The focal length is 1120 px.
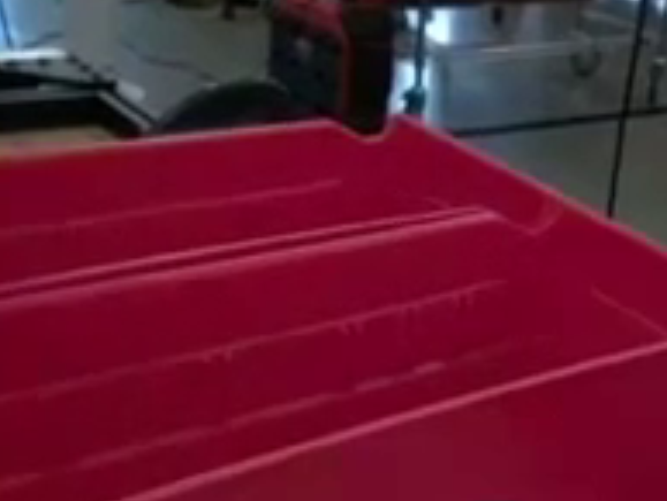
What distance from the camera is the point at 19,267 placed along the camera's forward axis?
403 mm

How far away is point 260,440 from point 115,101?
44.7 cm

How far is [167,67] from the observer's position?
368.2 centimetres

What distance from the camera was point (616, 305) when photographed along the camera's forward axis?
37.5cm

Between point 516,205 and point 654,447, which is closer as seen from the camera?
point 654,447

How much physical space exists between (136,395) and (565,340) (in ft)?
0.50

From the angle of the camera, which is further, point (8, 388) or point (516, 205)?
point (516, 205)

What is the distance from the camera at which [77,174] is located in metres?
0.41

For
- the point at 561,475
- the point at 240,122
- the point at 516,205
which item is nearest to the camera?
the point at 561,475

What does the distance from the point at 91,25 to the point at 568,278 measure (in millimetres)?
3264

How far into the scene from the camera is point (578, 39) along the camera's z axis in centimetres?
432.7

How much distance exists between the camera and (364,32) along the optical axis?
11.569 ft

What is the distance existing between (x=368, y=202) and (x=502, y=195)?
0.07 m

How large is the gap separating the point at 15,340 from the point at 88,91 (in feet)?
1.59

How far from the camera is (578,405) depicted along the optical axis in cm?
29.0

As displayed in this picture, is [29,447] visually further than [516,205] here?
No

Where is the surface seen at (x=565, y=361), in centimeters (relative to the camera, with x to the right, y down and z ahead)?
(8.3, 3.9, 39.4)

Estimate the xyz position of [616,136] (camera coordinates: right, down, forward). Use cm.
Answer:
(97.8, -39.4, 383.0)

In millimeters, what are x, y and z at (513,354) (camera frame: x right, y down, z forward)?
(66, 38, 407)

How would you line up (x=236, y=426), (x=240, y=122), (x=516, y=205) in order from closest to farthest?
(x=236, y=426), (x=516, y=205), (x=240, y=122)

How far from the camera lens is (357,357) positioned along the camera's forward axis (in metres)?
0.37

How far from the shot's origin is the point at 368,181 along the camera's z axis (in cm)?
46.8

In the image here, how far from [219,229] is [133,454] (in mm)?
128
